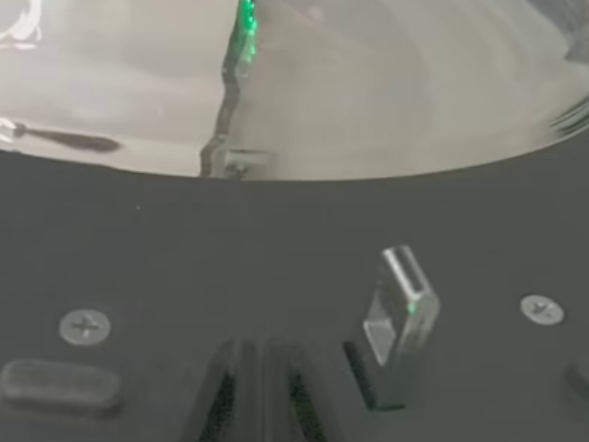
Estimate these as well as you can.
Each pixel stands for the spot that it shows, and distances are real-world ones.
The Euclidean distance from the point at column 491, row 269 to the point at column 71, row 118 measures 8 centimeters.
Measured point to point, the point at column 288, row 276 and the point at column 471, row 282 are 3 centimeters apart.
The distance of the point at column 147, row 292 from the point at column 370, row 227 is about 4 centimeters.
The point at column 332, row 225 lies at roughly 13 centimeters from the camera.
